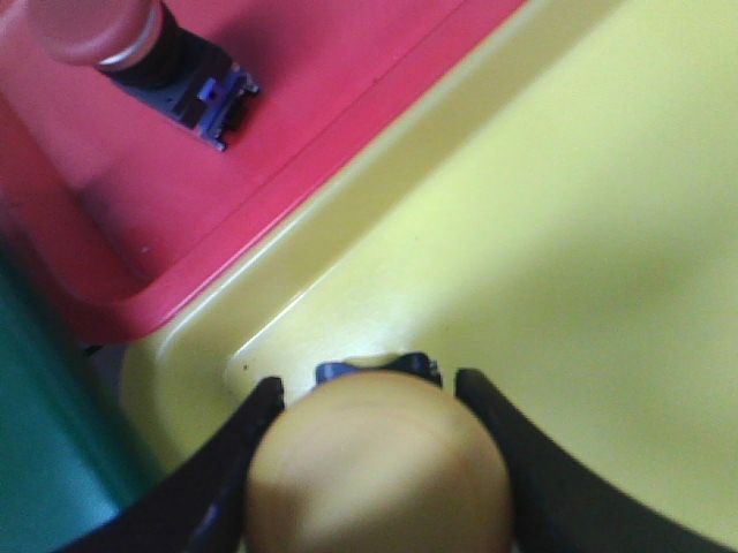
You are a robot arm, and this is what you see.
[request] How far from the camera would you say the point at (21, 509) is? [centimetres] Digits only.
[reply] 15.1
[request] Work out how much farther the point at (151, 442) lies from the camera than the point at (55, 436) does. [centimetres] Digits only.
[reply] 2.7
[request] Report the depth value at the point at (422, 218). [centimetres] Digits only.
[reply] 21.4
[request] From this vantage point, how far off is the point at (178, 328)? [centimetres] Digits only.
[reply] 19.2
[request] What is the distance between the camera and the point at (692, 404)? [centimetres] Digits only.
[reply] 18.8
